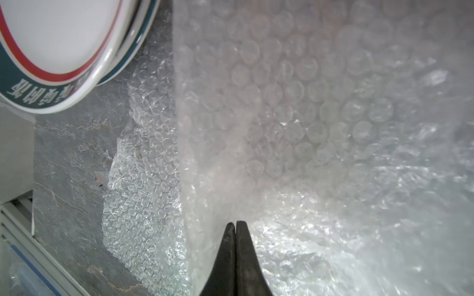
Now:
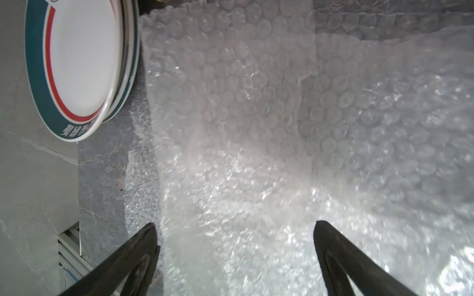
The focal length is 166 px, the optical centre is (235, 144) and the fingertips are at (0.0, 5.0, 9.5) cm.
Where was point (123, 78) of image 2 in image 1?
[128, 33]
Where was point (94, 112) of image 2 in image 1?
[72, 71]
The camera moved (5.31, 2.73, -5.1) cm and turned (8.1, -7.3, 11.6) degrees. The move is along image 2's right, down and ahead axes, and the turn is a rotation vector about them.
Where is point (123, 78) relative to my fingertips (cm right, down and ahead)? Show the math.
Match in image 1: (128, 33)
Lens distortion: small
Corrected for the turn = (128, 33) rotated by (-8.1, 7.3, -11.6) degrees = (147, 88)
Shift in x = 147 - 123 = 24 px
Pixels from centre = 147 - 235 = -88 px
Depth = (focal length * move right - pixels from centre * move ahead) / shift = (166 * 5.31 - (-88) * (-5.1)) / 24 = (881.46 - 448.8) / 24 = 432.66 / 24 = 18.0 cm
Right of the camera: about -12.3 cm
Down from the camera: about -6.7 cm
From the fingertips = (right, down, depth) - fingertips = (-12.3, -6.7, 18.0) - (0.0, 5.0, 9.5) = (-12.3, -11.7, 8.5) cm
If I closed now, would that point be between the fingertips? no
